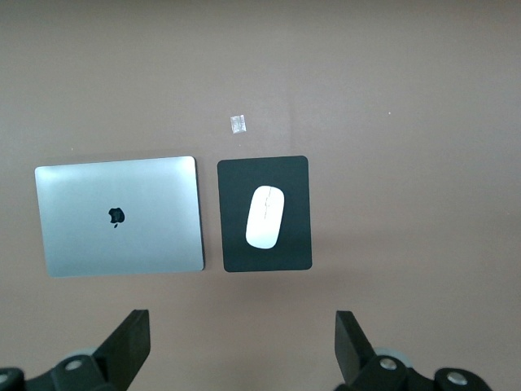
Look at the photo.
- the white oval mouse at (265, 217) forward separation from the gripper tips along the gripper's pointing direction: 16 in
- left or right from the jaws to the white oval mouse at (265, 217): right
